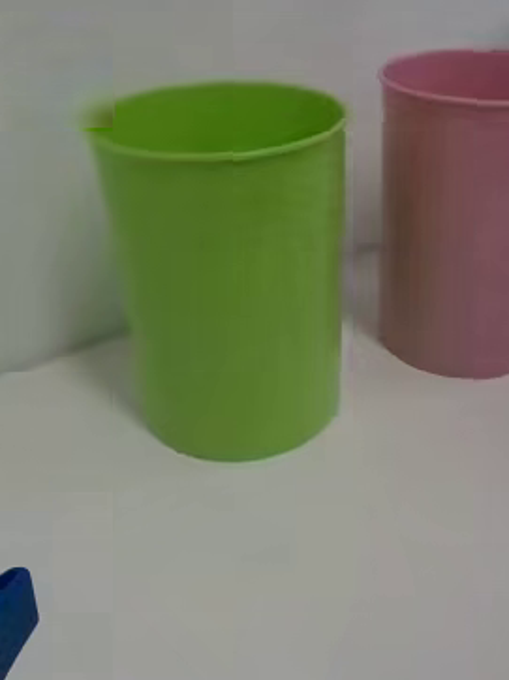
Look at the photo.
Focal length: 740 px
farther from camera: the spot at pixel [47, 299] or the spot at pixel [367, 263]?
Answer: The spot at pixel [367, 263].
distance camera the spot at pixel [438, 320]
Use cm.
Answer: 57.1 cm.
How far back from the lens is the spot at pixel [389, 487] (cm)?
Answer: 48.4 cm.
